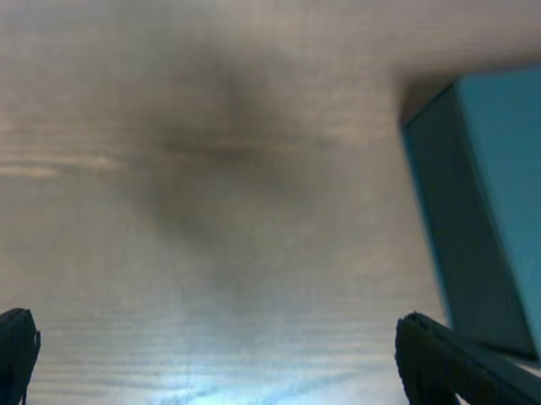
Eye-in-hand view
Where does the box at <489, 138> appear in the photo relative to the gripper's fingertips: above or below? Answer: Above.
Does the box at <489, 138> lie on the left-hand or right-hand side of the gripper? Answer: right
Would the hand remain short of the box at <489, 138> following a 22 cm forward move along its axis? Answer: No.
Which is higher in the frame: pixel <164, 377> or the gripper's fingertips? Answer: The gripper's fingertips.
